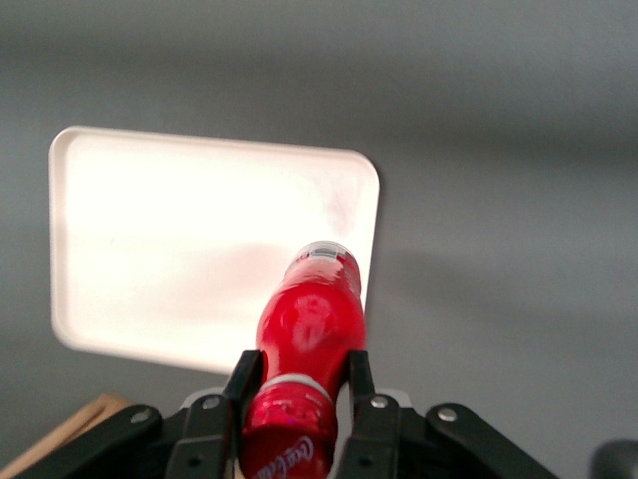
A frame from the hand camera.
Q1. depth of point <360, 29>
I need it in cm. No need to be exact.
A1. Estimated at 40 centimeters.

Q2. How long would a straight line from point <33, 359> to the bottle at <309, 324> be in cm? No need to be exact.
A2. Close to 51 centimeters.

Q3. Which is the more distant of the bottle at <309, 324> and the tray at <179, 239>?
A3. The tray is further away.

